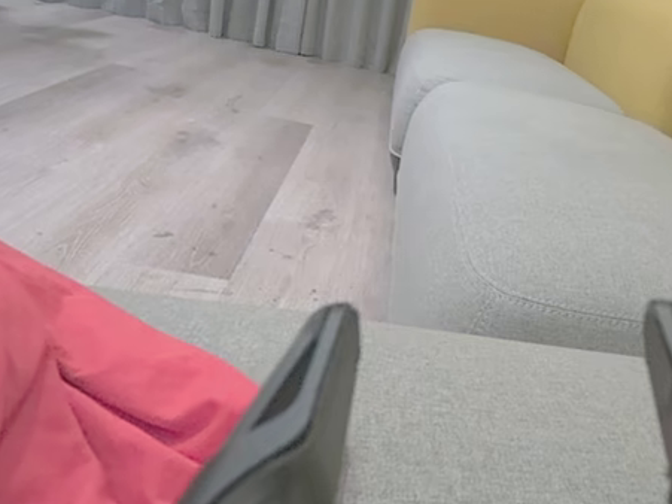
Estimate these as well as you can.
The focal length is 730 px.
How far does pixel column 11, row 483 lie from the point of view of this shot in meters? Just the number.
=> 0.2
How distant is pixel column 476, row 295 from pixel column 198, row 6 in meters? Just the number.
=> 3.2
Of the two, pixel column 248, row 272 and pixel column 455, row 9, which is closest to the camera?
=> pixel column 248, row 272
How far away from the viewer does pixel column 476, row 295 sit in meters? Just the number.
=> 0.6
I need to know which of pixel column 400, row 495 and pixel column 258, row 233 is farther from the camera.
=> pixel column 258, row 233
